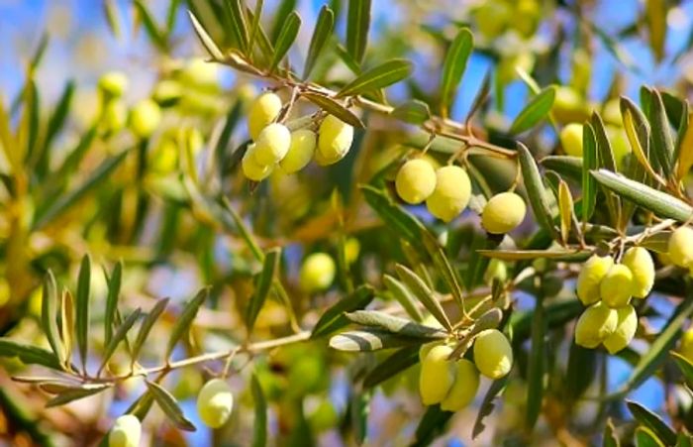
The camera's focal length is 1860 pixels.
From the lens, the shaded leaf at pixel (454,67) is about 74 cm away.
The olive cluster at pixel (455,195) lies at roughly 66 cm from the camera.
The camera is separated from the unripe olive at pixel (436,375) by 63 cm.
